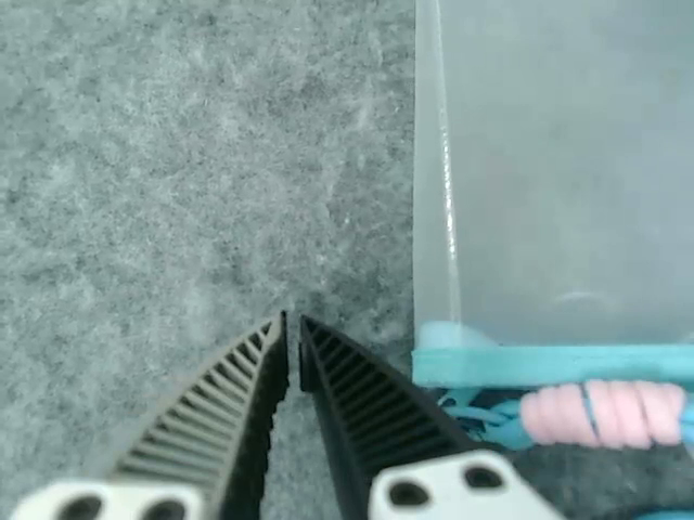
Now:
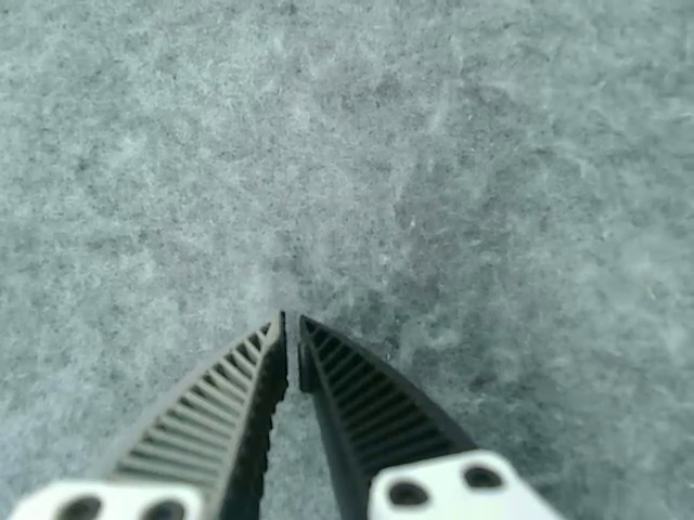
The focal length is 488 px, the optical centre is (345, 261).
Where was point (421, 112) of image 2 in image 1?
[347, 109]
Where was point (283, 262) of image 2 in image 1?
[223, 273]
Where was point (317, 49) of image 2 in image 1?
[239, 57]
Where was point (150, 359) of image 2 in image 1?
[97, 385]
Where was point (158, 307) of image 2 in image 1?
[101, 332]
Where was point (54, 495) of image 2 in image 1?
on the gripper
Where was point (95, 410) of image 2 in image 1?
[46, 444]
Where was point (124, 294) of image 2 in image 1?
[65, 323]
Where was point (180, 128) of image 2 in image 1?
[108, 150]
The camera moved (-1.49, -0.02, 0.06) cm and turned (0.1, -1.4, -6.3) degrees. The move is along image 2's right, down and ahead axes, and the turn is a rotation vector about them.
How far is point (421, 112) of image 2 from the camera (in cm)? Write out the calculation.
Same point in image 1: (347, 109)
Lens distortion: small
With the camera's turn undone = (347, 109) rotated by (-0.1, 1.4, 6.3) degrees = (376, 112)
Parallax in x = 376 − 421 = -45 px
Pixels from centre = 376 − 345 = 31 px
Depth = (focal length × move right − pixels from centre × move ahead) / parallax = (488 × (-1.49) − 31 × 0.06) / (-45) = (-727.12 − 1.86) / (-45) = -728.98 / (-45) = 16.2 cm
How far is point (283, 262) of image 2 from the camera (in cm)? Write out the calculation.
Same point in image 1: (223, 273)
Lens distortion: small
With the camera's turn undone = (223, 273) rotated by (-0.1, 1.4, 6.3) degrees = (235, 261)
Parallax in x = 235 − 283 = -48 px
Pixels from centre = 235 − 345 = -110 px
Depth = (focal length × move right − pixels from centre × move ahead) / parallax = (488 × (-1.49) − (-110) × 0.06) / (-48) = (-727.12 − (-6.6)) / (-48) = -720.52 / (-48) = 15.0 cm
